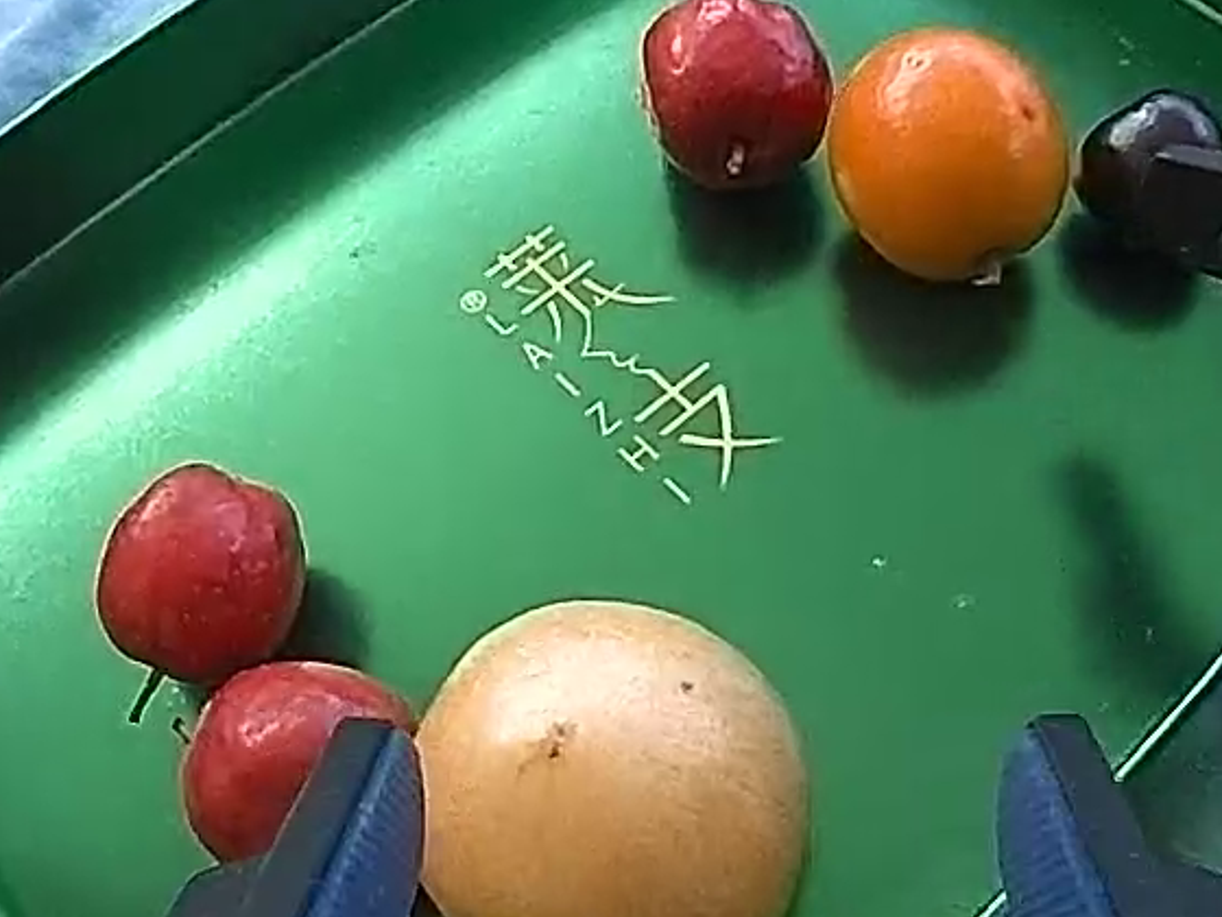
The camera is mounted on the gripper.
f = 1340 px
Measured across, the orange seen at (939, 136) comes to 38 millimetres.
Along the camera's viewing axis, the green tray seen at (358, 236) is 244 millimetres out.
